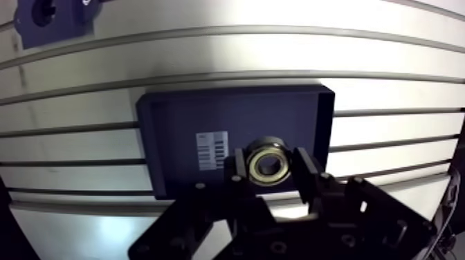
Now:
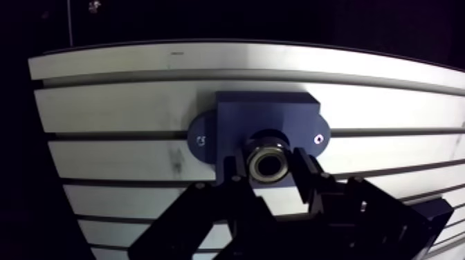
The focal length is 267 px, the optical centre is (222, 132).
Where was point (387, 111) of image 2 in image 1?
out of view
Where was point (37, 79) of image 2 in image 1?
out of view
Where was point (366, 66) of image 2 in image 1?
out of view
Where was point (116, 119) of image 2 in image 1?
out of view
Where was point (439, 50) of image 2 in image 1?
out of view
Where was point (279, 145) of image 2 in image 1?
moved
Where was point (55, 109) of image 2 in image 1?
out of view
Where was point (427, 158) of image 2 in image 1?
[248, 17]
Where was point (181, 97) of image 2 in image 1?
out of view
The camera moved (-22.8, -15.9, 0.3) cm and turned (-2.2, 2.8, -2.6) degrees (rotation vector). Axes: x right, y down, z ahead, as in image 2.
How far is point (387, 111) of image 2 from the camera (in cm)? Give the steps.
In image 1: out of view, so can't triangulate
Estimated depth ≈ 21.8 cm
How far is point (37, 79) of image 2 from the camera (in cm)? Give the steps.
In image 1: out of view, so can't triangulate
Estimated depth ≈ 18.1 cm
